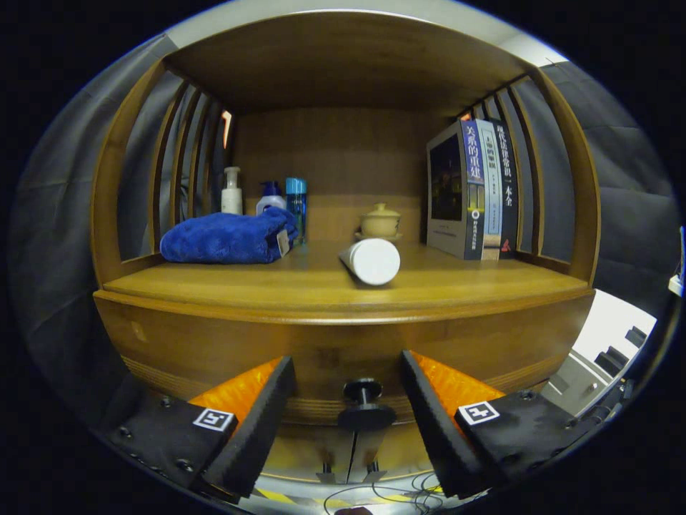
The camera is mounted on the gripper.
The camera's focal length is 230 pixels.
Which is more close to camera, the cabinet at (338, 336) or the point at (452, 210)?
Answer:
The cabinet at (338, 336).
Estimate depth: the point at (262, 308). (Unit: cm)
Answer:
~15.0 centimetres.
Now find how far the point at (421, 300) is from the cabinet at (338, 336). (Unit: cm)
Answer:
~6.8 centimetres.
